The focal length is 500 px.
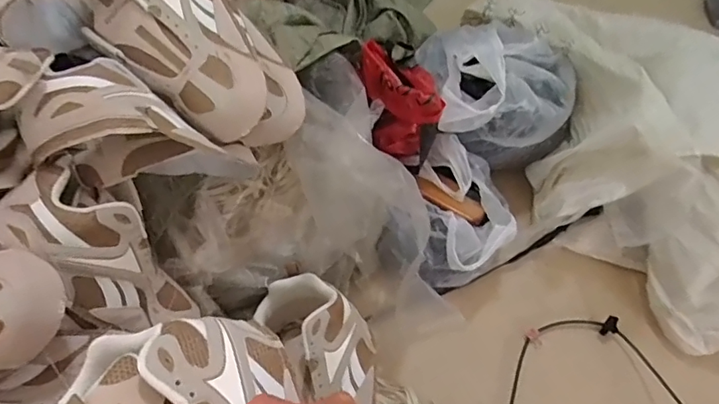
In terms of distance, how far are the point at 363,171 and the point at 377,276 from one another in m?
0.180

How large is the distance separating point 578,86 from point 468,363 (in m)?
0.513

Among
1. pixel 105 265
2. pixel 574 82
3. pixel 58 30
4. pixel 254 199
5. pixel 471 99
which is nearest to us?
pixel 105 265

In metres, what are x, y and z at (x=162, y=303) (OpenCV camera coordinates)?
(-0.229, 0.118, 0.577)

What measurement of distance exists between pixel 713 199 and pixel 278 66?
2.099ft

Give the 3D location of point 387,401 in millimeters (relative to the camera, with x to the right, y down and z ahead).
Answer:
(35, 248, 619)

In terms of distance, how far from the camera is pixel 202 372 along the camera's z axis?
326mm

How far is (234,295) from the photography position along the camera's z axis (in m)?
0.682

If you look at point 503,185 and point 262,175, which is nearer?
point 262,175

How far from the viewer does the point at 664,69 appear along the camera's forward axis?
0.779 m

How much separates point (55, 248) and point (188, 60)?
237mm

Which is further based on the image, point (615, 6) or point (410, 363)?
point (615, 6)

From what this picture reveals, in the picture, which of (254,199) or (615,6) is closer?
(254,199)

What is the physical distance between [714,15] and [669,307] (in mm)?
752

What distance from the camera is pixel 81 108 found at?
0.463 metres

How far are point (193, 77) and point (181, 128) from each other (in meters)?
0.062

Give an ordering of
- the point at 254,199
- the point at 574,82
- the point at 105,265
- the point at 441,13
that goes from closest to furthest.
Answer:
the point at 105,265, the point at 254,199, the point at 574,82, the point at 441,13

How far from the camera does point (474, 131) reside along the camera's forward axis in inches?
30.42

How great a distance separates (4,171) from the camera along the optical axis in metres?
0.519

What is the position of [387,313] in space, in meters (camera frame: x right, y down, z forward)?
(0.041, 0.161, 0.717)

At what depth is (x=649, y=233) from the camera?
736 mm

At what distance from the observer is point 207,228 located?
64.5 centimetres

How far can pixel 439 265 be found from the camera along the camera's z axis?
0.722 m
